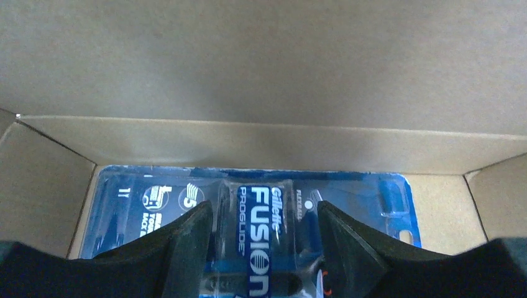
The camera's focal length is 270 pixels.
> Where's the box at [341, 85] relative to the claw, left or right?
right
